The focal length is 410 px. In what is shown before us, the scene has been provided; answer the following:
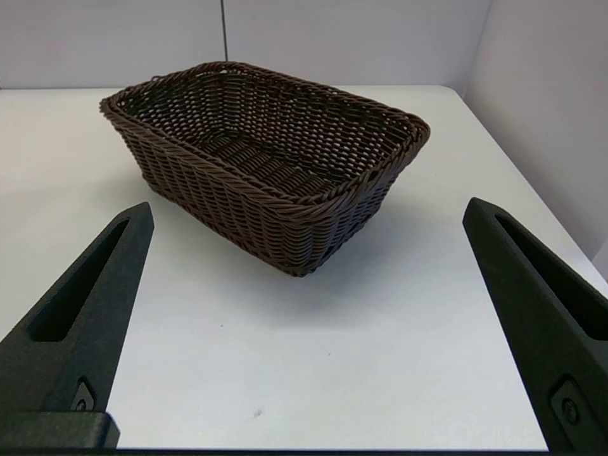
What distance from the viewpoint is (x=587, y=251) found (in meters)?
0.49

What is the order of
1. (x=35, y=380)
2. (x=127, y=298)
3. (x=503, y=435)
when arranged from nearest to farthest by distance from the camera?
(x=35, y=380)
(x=127, y=298)
(x=503, y=435)

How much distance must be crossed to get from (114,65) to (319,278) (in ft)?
1.86

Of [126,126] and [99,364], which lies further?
[126,126]

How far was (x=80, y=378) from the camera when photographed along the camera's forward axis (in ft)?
0.23

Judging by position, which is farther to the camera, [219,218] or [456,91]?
[456,91]

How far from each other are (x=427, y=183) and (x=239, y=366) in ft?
1.12

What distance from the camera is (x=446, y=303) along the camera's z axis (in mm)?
382

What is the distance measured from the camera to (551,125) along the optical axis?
1.813ft

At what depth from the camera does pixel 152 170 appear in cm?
42.8

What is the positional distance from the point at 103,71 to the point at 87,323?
0.75 m

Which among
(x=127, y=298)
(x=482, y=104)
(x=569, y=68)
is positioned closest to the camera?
(x=127, y=298)

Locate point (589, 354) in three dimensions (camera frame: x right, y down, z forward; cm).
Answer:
(5.3, 2.4, 8.1)

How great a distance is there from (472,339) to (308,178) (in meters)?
0.25

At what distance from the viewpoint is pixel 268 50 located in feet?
2.29

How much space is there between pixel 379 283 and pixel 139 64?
57.4cm

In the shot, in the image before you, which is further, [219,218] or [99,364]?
[219,218]

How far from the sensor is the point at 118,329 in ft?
0.30

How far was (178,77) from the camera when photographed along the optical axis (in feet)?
1.57

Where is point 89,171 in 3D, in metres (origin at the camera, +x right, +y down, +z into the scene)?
(-0.281, -0.076, 0.499)

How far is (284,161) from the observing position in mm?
524

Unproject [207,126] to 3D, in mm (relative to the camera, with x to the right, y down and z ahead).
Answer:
(-130, -136, 540)

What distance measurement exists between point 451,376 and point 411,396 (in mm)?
39
